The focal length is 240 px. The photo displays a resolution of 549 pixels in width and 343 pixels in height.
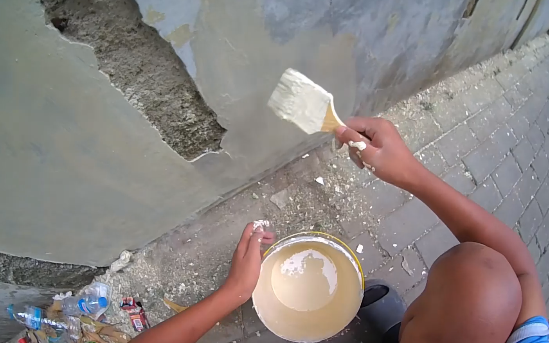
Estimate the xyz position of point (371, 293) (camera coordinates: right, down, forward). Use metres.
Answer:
(0.239, 0.292, 0.496)

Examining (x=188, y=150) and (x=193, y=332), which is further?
(x=188, y=150)

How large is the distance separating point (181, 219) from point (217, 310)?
1.084 feet

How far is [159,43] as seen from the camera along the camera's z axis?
21.5 centimetres

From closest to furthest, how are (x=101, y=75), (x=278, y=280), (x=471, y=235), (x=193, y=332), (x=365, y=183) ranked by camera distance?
1. (x=101, y=75)
2. (x=471, y=235)
3. (x=193, y=332)
4. (x=278, y=280)
5. (x=365, y=183)

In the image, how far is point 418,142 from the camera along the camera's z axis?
62.9 centimetres

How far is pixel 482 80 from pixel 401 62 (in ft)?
1.950

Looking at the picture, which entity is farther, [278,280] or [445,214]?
[278,280]

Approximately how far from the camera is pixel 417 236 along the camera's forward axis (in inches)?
21.83

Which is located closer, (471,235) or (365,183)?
(471,235)

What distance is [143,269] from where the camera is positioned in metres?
0.584

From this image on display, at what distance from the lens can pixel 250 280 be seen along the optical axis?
0.357 metres

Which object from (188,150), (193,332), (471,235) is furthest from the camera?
(188,150)

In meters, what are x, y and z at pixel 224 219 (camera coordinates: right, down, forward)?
(-0.134, 0.128, 0.628)

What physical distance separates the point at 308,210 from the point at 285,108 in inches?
13.64

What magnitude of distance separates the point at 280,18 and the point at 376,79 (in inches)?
13.01

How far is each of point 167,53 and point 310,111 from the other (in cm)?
20.2

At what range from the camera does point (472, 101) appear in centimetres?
64.9

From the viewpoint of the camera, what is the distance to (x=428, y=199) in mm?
271

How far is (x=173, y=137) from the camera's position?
34.9 centimetres

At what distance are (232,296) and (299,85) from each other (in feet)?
1.080

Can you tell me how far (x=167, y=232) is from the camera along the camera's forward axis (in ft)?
2.031

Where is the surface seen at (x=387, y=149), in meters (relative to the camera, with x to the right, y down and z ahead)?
(0.147, -0.031, 0.288)
